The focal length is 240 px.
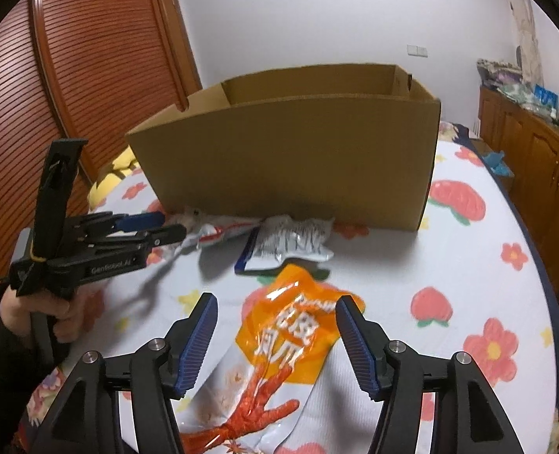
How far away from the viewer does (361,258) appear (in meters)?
0.190

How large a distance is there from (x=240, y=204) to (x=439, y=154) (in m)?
0.297

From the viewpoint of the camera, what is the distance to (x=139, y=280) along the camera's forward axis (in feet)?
0.714

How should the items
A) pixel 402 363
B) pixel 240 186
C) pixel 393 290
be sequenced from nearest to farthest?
pixel 402 363 < pixel 393 290 < pixel 240 186

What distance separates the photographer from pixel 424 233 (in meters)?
0.195

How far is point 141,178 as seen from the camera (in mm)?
421

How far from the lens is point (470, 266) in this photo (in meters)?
0.156

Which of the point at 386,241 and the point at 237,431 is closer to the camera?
the point at 237,431

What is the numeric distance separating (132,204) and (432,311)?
423mm

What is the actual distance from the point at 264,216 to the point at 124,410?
0.741 feet

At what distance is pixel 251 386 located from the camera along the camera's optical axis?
11.5 cm

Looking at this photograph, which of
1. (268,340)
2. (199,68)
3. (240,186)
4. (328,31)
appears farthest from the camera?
(199,68)

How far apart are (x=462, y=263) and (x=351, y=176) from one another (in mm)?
124

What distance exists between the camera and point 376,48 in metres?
1.387

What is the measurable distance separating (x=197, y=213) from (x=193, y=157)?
0.077 metres

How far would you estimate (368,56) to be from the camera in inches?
57.34

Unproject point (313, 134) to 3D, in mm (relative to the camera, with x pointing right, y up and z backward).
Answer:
(25, 67, -163)

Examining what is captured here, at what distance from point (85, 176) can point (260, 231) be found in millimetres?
895

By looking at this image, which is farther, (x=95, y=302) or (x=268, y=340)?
(x=95, y=302)

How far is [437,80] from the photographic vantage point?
1367 mm

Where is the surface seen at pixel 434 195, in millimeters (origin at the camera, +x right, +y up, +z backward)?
(174, 37, -229)

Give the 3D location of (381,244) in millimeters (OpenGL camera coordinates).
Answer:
(89, -15, -197)

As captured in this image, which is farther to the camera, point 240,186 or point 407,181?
point 240,186
